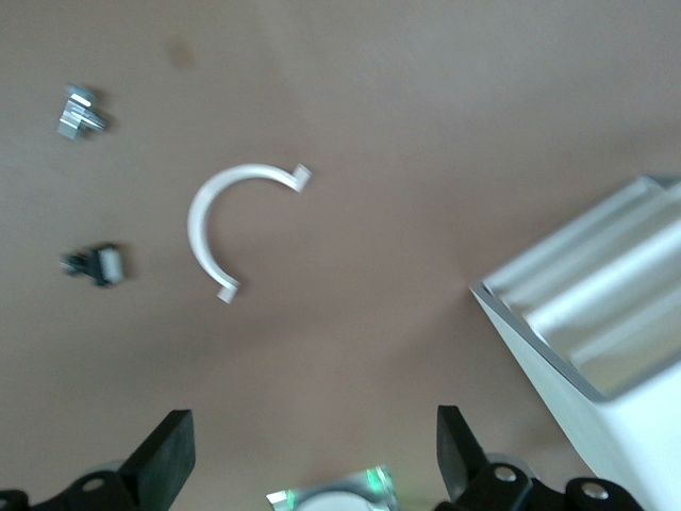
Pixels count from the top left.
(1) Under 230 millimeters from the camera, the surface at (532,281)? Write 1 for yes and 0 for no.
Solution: 0
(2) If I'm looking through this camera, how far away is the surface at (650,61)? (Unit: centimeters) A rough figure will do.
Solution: 51 centimeters, roughly.
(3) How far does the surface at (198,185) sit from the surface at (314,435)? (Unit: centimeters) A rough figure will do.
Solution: 40 centimeters
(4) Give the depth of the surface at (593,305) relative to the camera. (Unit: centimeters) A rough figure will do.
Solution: It's about 42 centimeters away.
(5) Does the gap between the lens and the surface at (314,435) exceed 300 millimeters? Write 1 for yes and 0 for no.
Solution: 1
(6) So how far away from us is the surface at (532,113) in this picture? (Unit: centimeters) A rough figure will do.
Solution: Looks like 52 centimeters.
